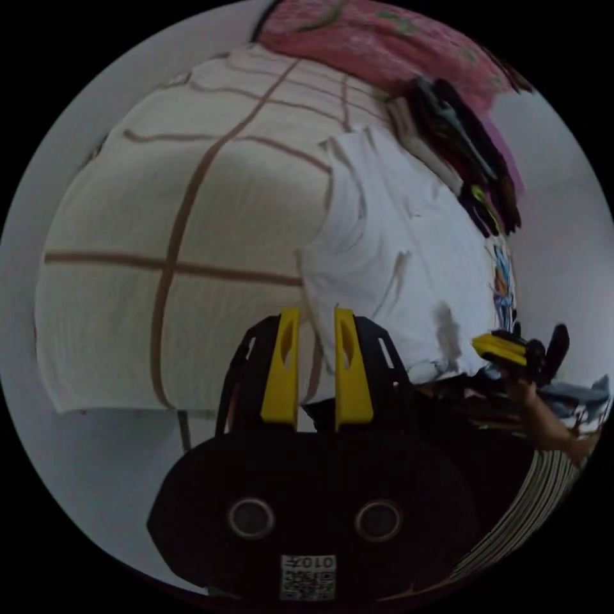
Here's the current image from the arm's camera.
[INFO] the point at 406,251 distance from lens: 28 cm
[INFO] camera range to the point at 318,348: 22 cm
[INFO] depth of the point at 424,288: 29 cm
